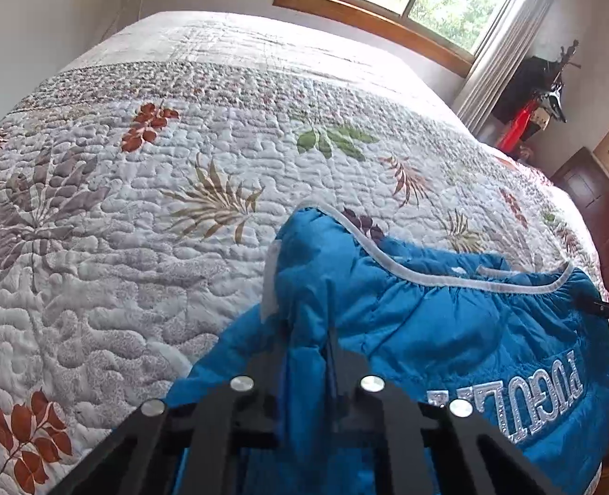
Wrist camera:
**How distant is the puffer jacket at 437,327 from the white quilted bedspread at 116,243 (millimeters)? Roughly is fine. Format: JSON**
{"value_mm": 239}

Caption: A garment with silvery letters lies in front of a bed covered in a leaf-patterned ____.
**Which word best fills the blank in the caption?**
Bedspread

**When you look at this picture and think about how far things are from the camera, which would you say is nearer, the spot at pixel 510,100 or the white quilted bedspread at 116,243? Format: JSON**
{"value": "white quilted bedspread at 116,243"}

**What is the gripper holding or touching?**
A blue puffy garment

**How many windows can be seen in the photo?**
One window

